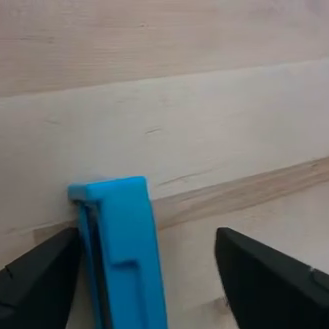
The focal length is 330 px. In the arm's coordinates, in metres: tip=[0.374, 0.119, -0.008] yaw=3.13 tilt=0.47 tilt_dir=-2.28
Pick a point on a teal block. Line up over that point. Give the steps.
Teal block: pixel (121, 264)
Spot straight below the gripper: (140, 236)
Gap right in the picture ≈ -0.014 m
Gap up in the picture ≈ -0.004 m
Picture right, in the arm's axes = (cos(yaw), sin(yaw)) = (cos(3.13), sin(3.13)) = (-1.000, 0.012)
Picture up, in the arm's axes = (-sin(yaw), cos(yaw)) = (-0.012, -1.000)
Move = gap right × picture right + gap up × picture up = -0.014 × (-1.000, 0.012) + (-0.004) × (-0.012, -1.000) = (0.014, 0.004) m
New position = tip + move = (0.374, 0.119) + (0.014, 0.004) = (0.388, 0.123) m
Length of the move = √(0.014² + 0.004²) = 0.015 m
Lined up before moving (within 0.02 m)? 0.015 < 0.02, so yes
